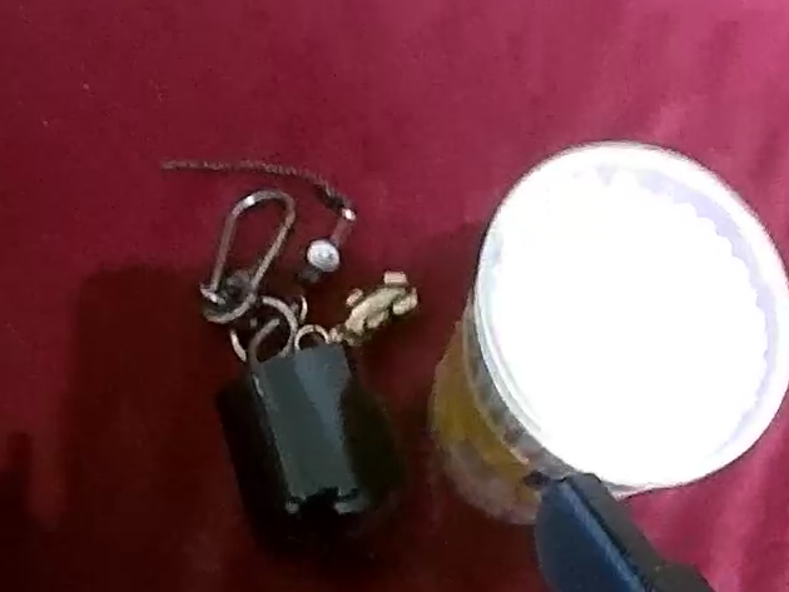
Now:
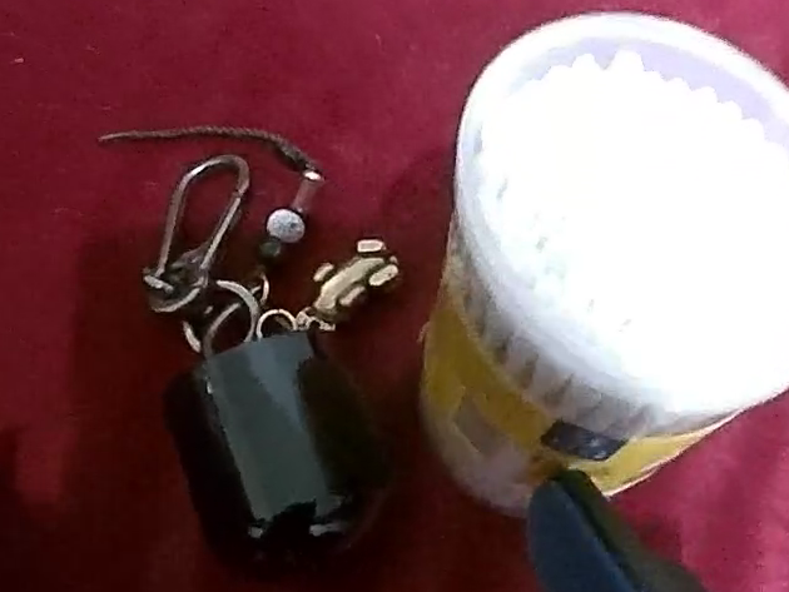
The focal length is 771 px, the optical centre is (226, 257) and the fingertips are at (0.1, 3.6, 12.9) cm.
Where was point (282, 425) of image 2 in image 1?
[322, 425]
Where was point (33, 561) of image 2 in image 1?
[84, 535]
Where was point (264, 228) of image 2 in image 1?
[305, 256]
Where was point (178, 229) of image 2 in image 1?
[230, 251]
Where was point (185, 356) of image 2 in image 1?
[233, 362]
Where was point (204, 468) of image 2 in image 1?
[250, 462]
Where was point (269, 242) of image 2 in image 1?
[309, 269]
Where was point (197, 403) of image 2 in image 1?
[247, 403]
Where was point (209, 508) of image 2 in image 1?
[252, 498]
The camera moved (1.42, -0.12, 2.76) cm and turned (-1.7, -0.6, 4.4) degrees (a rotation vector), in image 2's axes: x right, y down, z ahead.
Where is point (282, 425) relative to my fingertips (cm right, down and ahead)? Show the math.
Match in image 1: (322, 425)
Lens distortion: small
With the camera's turn undone = (322, 425) rotated by (1.7, 0.6, -4.4) degrees = (341, 393)
Disparity in x = 341 − 282 = 59 px
Pixels from centre = 341 − 226 = 115 px
Depth = (focal length × move right − pixels from centre × move ahead) ÷ disparity = (771 × 1.42 − 115 × 2.76) ÷ 59 = (1094.82 − 317.4) ÷ 59 = 777.42 ÷ 59 = 13.2 cm
Right of the camera = (x − centre x) × depth ÷ focal length = (282 − 226) × 13.2 ÷ 771 = 1.0 cm
Down from the camera = (y − centre y) × depth ÷ focal length = (425 − 257) × 13.2 ÷ 771 = 2.9 cm
From the fingertips = (right, down, depth) − fingertips = (1.0, 2.9, 13.2) − (0.1, 3.6, 12.9) = (0.9, -0.7, 0.3) cm
If I closed now, would that point be between the fingertips? yes
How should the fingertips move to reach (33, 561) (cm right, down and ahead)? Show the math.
Match in image 1: (84, 535)
Lens distortion: too large to triangulate
Estimated depth ≈ 15.9 cm
Right of the camera ≈ -4.3 cm
Down from the camera ≈ 6.8 cm
From the fingertips = (right, down, depth) − fingertips = (-4.3, 6.8, 15.9) − (0.1, 3.6, 12.9) = (-4.4, 3.2, 3.0) cm
If I closed now, would that point be between the fingertips? no
